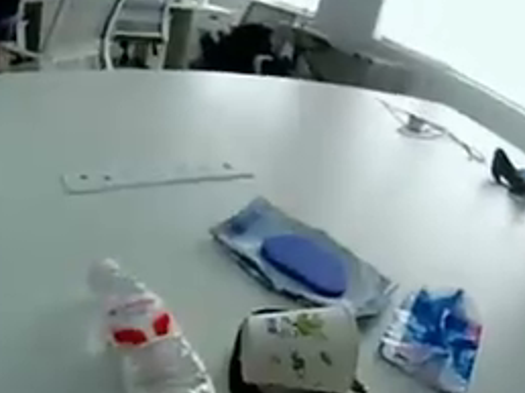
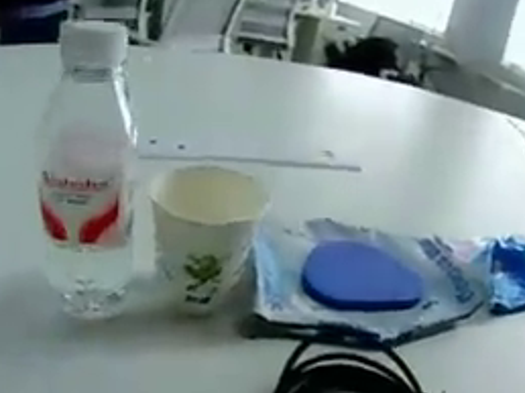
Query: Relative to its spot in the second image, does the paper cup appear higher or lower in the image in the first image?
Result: lower
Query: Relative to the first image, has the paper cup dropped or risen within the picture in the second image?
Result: risen
